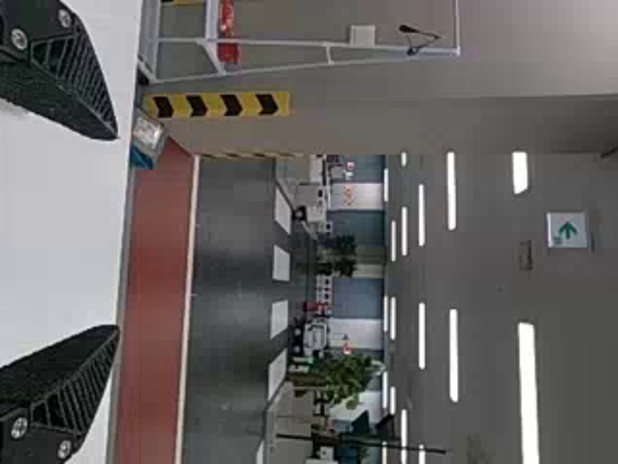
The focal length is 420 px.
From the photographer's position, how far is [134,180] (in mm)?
2145

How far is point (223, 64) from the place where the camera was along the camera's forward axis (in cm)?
203.6

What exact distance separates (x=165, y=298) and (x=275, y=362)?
4712 millimetres

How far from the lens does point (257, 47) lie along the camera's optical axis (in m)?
2.17

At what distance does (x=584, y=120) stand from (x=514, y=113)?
0.39 meters

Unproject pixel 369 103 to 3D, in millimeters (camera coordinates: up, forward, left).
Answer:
(633, 2087, -295)

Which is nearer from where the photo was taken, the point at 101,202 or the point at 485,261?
the point at 101,202

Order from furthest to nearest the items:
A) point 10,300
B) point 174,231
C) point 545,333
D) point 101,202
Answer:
point 545,333 → point 174,231 → point 101,202 → point 10,300

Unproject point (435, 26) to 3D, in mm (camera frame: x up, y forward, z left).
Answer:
(1016, 2103, -620)

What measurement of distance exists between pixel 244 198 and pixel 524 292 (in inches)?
115.42

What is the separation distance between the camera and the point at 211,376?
3.61 meters

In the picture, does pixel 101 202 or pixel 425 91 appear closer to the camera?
pixel 101 202

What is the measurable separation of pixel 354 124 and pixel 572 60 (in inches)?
40.97

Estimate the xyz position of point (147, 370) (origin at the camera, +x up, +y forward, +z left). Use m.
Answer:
(-0.805, 2.375, 0.941)

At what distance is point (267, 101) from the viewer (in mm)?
2133

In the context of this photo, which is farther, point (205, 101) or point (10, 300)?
point (205, 101)

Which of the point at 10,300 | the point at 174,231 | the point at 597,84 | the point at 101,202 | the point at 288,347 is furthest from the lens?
the point at 288,347

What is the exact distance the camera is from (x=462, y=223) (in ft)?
19.41

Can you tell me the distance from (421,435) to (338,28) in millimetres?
8185

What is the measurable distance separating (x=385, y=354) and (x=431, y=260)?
473.8cm

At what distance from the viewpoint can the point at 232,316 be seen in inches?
169.17

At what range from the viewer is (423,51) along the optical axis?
1847mm

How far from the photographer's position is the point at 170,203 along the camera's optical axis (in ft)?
8.70
